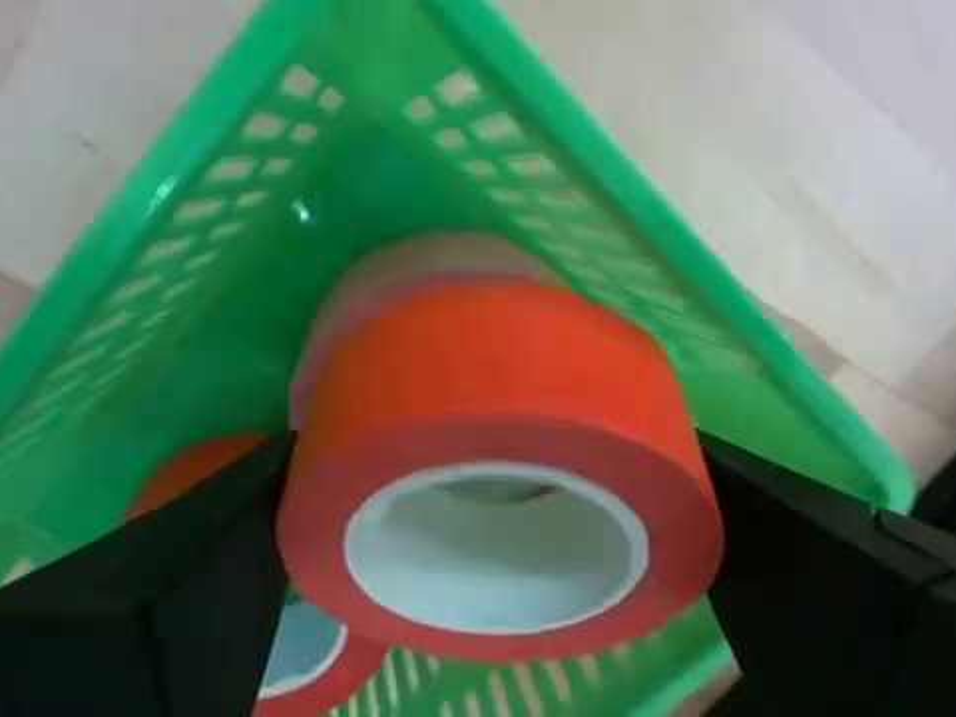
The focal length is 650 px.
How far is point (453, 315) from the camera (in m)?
0.084
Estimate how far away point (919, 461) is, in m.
0.176
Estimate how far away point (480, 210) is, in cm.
12.7
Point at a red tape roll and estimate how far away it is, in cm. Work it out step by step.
Location: (498, 389)
Opposite edges: (288, 485), (699, 456)
Size in pixels = √((699 − 288)² + (485 − 456)²) = 412 px
Physical size ≈ 5.1 cm
Depth = focal length × physical size ÷ size in pixels = 650 × 5.1 ÷ 412 = 8.0 cm
